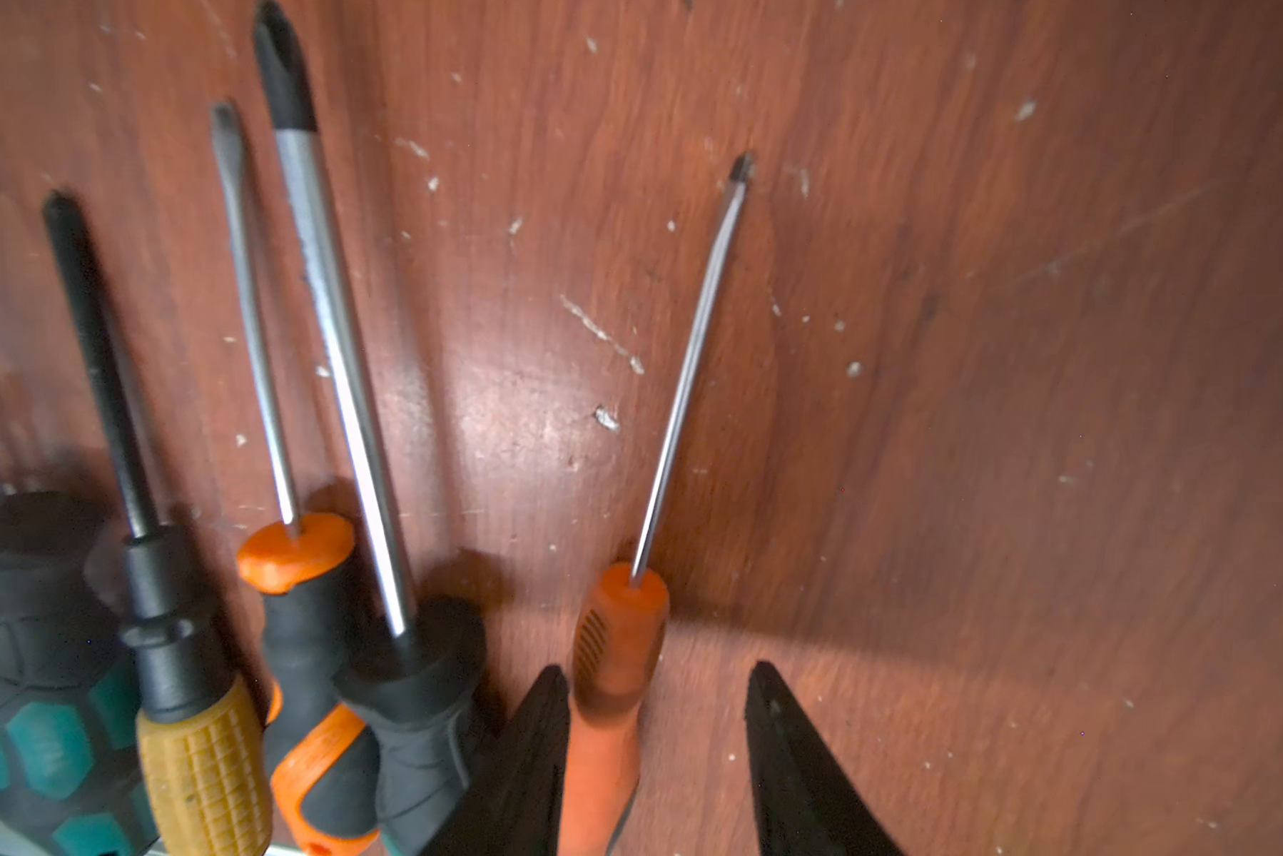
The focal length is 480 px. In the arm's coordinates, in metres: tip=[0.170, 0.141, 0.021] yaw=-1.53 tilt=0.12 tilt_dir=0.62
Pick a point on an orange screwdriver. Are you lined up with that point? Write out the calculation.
Orange screwdriver: at (619, 651)
Where the gripper would land: (674, 640)
Gap right in the picture ≈ -0.010 m
Gap up in the picture ≈ 0.011 m, ignoring height (the point only appears below the landing spot because of the viewpoint)
Picture right, in the arm's axes = (cos(yaw), sin(yaw)) = (cos(-1.53), sin(-1.53)) = (0.041, -0.999)
Picture up, in the arm's axes = (-sin(yaw), cos(yaw)) = (0.999, 0.041)
Move = gap right × picture right + gap up × picture up = -0.010 × (0.041, -0.999) + 0.011 × (0.999, 0.041) = (0.011, 0.010) m
Goal = tip + move = (0.170, 0.141) + (0.011, 0.010) = (0.181, 0.151) m
Length of the move = √(0.011² + 0.010²) = 0.015 m
Lined up (within 0.02 m)? 0.015 < 0.02, so yes
